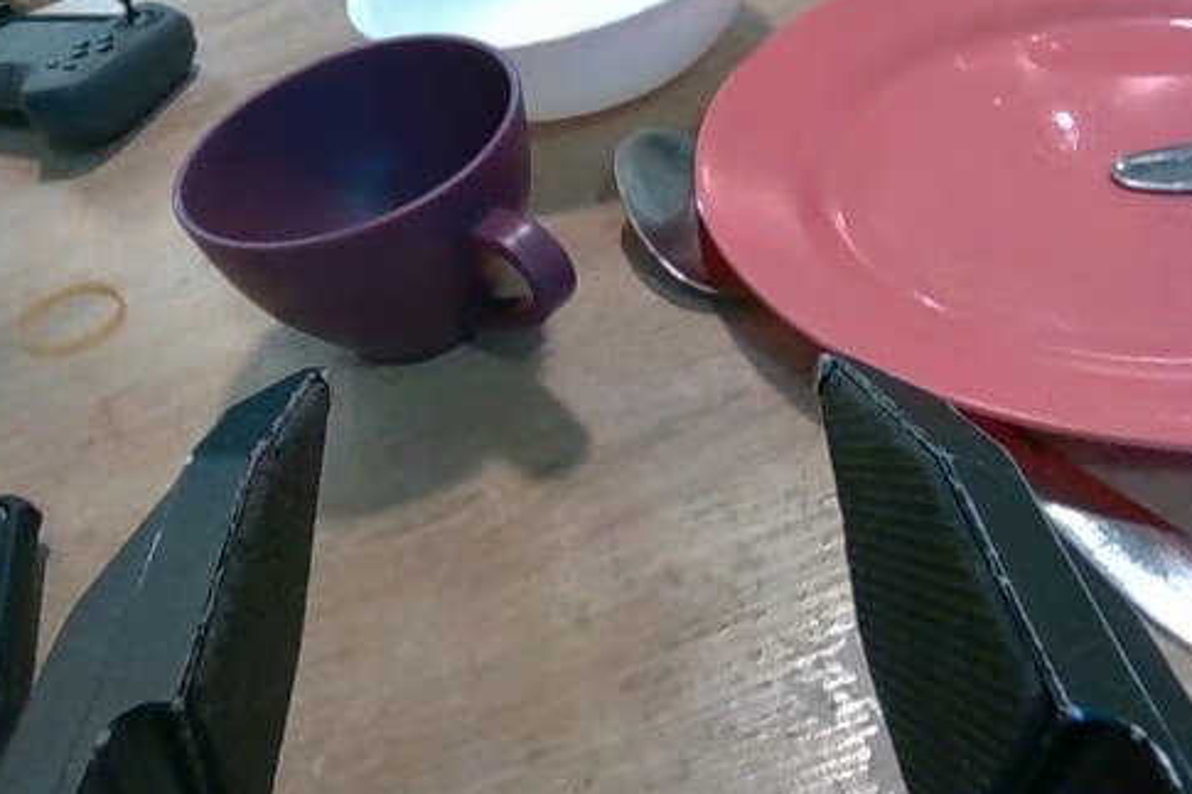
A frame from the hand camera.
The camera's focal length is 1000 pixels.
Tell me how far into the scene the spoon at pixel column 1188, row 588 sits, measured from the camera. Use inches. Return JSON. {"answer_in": 6.9}
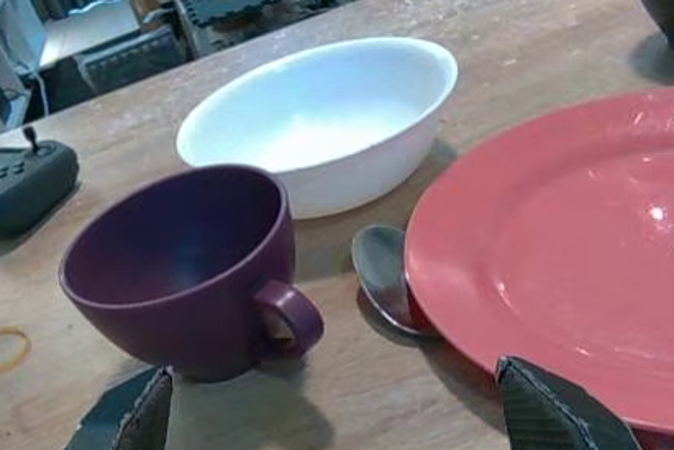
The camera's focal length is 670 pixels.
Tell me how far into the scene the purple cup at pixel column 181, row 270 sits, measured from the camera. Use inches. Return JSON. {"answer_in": 12.4}
